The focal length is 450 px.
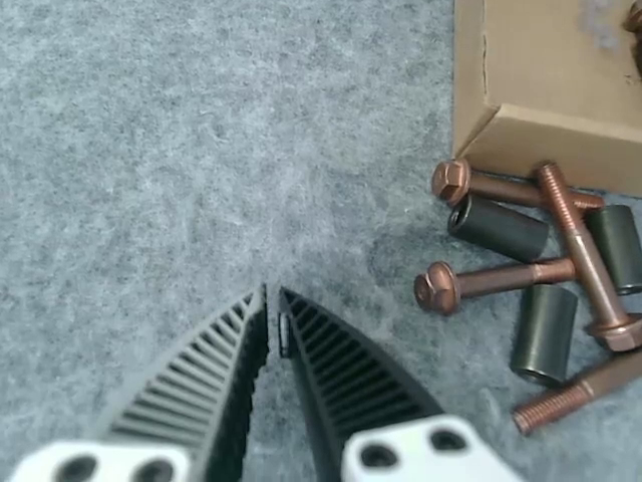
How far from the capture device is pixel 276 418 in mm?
148

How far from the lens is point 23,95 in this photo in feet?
0.583

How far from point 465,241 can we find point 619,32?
13.2 centimetres

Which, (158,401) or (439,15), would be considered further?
(439,15)

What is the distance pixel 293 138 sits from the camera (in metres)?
0.178

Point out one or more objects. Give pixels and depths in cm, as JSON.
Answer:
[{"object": "coppery scrap", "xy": [634, 44], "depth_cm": 20.6}, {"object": "copper-coloured hex-head bolt", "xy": [573, 395], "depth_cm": 14.9}]

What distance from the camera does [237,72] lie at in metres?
0.185

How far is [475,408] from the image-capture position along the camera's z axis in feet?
0.502

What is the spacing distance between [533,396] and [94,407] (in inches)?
5.70

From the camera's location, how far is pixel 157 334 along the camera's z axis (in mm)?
153

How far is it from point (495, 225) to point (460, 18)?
9.5 cm

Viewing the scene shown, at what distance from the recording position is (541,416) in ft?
0.485

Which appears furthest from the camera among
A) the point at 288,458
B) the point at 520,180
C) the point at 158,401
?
the point at 520,180

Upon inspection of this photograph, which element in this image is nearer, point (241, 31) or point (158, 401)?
point (158, 401)

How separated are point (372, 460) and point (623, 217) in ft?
0.481

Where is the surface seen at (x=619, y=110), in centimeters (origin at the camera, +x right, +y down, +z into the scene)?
(12.8, -5.7, 19.4)

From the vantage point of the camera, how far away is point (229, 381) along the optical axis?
3.71 inches

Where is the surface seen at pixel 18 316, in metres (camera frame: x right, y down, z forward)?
(-0.101, 0.024, 0.152)
